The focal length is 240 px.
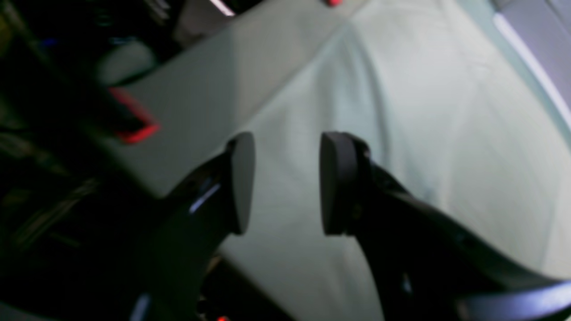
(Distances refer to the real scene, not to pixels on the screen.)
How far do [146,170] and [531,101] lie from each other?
69.0cm

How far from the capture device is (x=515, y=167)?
0.411m

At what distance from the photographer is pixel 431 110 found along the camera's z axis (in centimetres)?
38.1

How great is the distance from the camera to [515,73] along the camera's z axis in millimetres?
498

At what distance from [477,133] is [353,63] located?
247 millimetres

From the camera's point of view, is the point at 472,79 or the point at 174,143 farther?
the point at 472,79

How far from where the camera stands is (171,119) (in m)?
0.249

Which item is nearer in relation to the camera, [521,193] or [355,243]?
[355,243]

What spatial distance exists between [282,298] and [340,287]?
2.53 inches

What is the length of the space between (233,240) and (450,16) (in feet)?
1.894

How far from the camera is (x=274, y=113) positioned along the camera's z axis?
290mm

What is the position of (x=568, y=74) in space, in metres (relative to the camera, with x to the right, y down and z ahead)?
(0.635, -0.203, 0.537)

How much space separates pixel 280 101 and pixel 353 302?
24.2 centimetres

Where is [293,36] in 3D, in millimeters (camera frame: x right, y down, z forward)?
(4, -175, 334)

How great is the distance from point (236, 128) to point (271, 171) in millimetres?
62

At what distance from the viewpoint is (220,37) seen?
0.298 m

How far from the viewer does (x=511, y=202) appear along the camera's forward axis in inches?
15.22

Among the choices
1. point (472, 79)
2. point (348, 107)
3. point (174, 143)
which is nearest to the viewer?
point (174, 143)

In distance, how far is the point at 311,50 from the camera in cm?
33.8

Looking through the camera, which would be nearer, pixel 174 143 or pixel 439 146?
pixel 174 143

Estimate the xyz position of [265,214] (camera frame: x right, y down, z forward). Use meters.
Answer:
(-0.026, 0.054, 0.253)

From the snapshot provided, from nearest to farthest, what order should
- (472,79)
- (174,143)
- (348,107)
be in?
(174,143), (348,107), (472,79)

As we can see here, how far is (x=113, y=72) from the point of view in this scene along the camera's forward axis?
245mm
